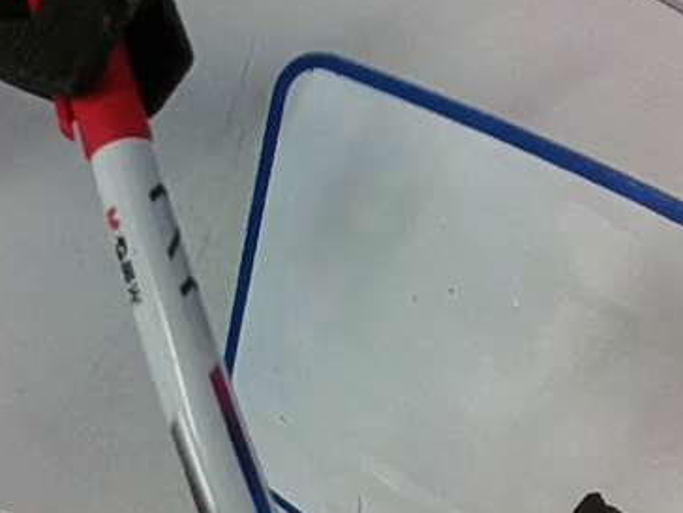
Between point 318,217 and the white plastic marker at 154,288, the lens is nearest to the white plastic marker at 154,288.
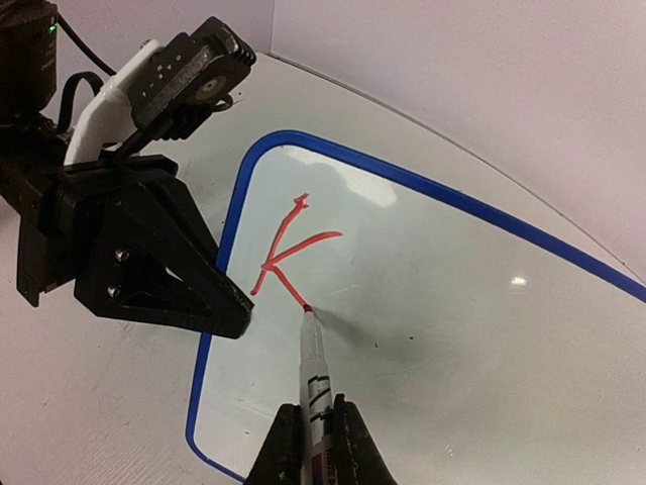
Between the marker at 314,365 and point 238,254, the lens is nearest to the marker at 314,365.
